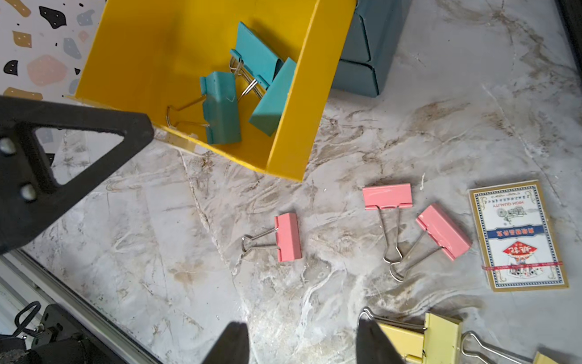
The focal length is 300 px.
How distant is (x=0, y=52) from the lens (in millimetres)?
518

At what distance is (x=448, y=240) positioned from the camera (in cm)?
29.4

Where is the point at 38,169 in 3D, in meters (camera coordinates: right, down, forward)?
(-0.118, -0.006, 0.145)

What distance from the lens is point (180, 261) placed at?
1.397 ft

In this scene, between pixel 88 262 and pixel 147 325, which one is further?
pixel 88 262

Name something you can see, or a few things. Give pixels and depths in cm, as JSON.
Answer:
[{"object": "worktop", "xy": [484, 108], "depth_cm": 31.0}]

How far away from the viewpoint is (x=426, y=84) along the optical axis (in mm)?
337

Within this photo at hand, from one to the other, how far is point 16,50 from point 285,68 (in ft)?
1.959

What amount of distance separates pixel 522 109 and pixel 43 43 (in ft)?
2.498

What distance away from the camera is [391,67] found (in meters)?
0.356

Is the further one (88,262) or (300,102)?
(88,262)

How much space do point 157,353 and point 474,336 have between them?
14.97 inches

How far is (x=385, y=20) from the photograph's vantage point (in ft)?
0.912

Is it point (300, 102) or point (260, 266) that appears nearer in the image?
point (300, 102)

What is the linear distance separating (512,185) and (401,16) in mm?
203

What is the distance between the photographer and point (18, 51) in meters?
0.535

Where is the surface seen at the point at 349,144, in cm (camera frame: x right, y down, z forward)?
(7.2, -4.4, 36.0)

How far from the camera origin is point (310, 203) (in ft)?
1.205
